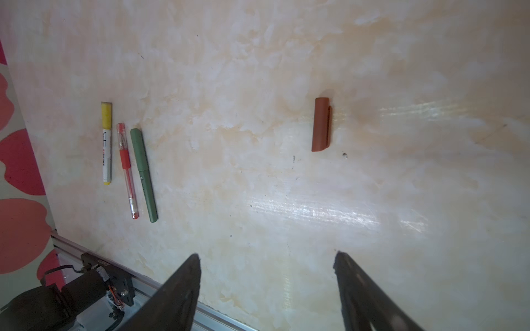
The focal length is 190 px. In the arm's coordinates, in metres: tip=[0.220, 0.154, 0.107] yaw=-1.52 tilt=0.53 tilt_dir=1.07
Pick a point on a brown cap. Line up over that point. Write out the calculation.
Brown cap: pixel (323, 108)
Spot straight below the gripper: (310, 194)
Gap right in the image ≈ 0.010 m
Gap up in the image ≈ 0.076 m
Image right, in the arm's axes = (cos(yaw), sin(yaw)) = (cos(-1.52), sin(-1.52)) = (0.051, -0.999)
Image up, in the arm's axes = (-sin(yaw), cos(yaw)) = (0.999, 0.051)
Move = gap right × image right + gap up × image up = 0.010 × (0.051, -0.999) + 0.076 × (0.999, 0.051) = (0.076, -0.006) m
New position = tip + move = (0.220, 0.154) + (0.076, -0.006) = (0.296, 0.148) m
Distance to move = √(0.076² + (-0.006)²) = 0.076 m
Lined up before moving (within 0.02 m)? 0.076 ≥ 0.02, so no
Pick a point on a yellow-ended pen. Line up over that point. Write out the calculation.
Yellow-ended pen: pixel (105, 105)
Spot straight below the gripper: (310, 194)
Gap right in the image ≈ -0.319 m
Gap up in the image ≈ 0.087 m
Image right, in the arm's axes = (cos(yaw), sin(yaw)) = (cos(-1.52), sin(-1.52)) = (0.051, -0.999)
Image up, in the arm's axes = (-sin(yaw), cos(yaw)) = (0.999, 0.051)
Move = gap right × image right + gap up × image up = -0.319 × (0.051, -0.999) + 0.087 × (0.999, 0.051) = (0.071, 0.323) m
New position = tip + move = (0.220, 0.154) + (0.071, 0.323) = (0.291, 0.477) m
Distance to move = √(0.071² + 0.323²) = 0.331 m
Lined up before moving (within 0.02 m)? 0.331 ≥ 0.02, so no
